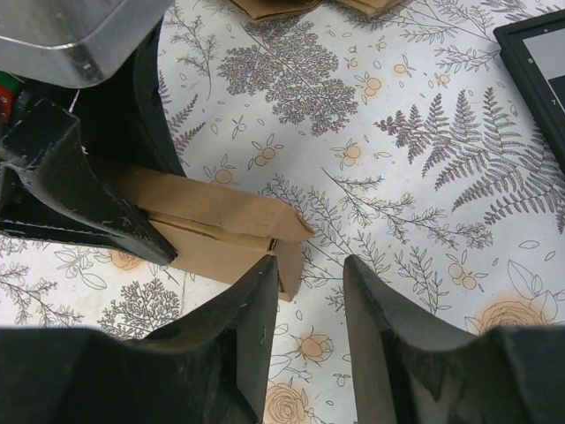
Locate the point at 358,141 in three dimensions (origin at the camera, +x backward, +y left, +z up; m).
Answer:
(-0.271, -0.055, 0.050)

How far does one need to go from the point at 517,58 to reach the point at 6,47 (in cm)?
28.6

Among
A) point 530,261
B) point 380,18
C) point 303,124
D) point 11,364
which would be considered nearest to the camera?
point 11,364

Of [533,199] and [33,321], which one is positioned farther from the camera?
[33,321]

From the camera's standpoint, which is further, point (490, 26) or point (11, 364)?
point (490, 26)

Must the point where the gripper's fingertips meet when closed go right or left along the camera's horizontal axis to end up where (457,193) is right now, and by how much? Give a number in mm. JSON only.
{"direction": "right", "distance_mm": 106}

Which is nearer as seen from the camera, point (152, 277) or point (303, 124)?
point (152, 277)

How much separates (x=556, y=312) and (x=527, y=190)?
7.9cm

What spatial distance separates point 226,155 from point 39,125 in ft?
0.590

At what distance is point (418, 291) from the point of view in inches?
9.04

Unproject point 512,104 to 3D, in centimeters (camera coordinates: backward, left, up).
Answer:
(-26.1, -16.5, 7.7)

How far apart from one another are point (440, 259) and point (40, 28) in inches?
8.93

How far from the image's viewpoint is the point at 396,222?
247 mm

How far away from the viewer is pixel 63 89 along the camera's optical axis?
0.144 metres

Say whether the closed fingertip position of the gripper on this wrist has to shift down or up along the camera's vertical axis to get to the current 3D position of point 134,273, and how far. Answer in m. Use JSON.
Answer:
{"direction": "down", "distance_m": 0.022}

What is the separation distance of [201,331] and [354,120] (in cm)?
23.0

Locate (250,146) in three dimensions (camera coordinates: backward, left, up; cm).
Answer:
(-28.5, 2.3, 4.8)

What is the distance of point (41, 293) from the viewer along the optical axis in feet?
0.893

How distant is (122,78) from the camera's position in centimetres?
15.0

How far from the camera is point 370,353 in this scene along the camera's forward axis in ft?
0.250

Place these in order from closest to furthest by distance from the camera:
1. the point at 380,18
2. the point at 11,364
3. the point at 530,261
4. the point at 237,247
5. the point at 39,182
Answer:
the point at 11,364 → the point at 39,182 → the point at 237,247 → the point at 530,261 → the point at 380,18

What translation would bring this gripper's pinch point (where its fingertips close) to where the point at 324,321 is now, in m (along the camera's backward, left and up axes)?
(-0.085, -0.015, -0.047)

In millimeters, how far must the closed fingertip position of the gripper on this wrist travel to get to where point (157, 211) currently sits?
74

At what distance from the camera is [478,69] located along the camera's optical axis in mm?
275

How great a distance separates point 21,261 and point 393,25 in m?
0.331

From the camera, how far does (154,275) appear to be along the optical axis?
0.862ft

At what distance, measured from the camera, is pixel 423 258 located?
0.236 metres
